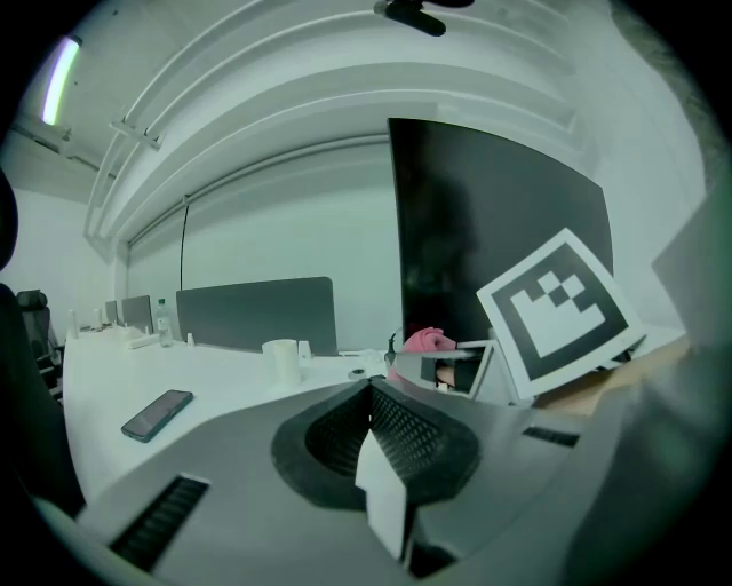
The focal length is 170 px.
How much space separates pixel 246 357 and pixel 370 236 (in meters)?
0.689

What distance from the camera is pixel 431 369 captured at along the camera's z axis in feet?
0.428

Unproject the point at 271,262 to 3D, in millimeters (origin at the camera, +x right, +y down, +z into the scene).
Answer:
(-484, -158, 806)

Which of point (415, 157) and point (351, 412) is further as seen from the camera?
point (415, 157)

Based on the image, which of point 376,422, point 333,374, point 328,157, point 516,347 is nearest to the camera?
point 516,347

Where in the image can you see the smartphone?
(157, 414)

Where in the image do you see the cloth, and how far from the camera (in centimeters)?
(429, 340), 18.8 centimeters

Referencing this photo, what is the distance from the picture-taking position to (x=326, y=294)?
0.516 m

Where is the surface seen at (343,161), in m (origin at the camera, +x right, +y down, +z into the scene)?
(-0.118, -0.675, 0.753)

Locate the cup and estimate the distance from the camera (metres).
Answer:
(280, 357), 0.343 metres

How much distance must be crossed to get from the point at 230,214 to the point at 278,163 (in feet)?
1.374

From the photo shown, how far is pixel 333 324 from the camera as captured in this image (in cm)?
52.1

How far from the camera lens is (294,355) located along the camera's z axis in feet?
1.179

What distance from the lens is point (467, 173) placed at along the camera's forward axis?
0.197 metres

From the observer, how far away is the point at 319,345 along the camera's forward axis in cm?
52.7

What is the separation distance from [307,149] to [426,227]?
0.968m

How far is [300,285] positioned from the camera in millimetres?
519

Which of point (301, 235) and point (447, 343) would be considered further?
point (301, 235)

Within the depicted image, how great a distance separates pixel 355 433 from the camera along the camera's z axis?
85 mm

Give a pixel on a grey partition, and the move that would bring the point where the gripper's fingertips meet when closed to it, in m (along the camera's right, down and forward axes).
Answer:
[254,313], offset (-0.397, 0.014, 0.425)

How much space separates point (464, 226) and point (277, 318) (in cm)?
56.4
